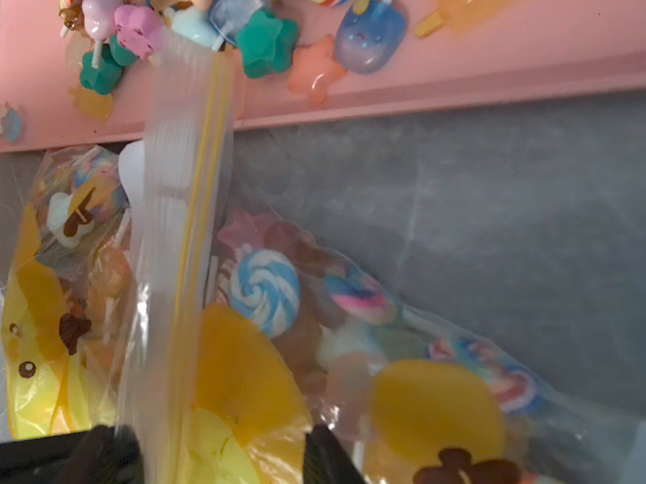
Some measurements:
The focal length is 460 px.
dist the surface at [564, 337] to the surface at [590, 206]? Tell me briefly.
The 3D distance between the surface at [564, 337] and the surface at [590, 206] comes to 3.3cm.
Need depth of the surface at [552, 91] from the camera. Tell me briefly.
The surface at [552, 91] sits 12.9cm from the camera.
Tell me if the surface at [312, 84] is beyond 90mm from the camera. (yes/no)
Yes
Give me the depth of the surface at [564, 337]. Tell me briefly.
The estimated depth of the surface at [564, 337] from the camera is 14.3cm.
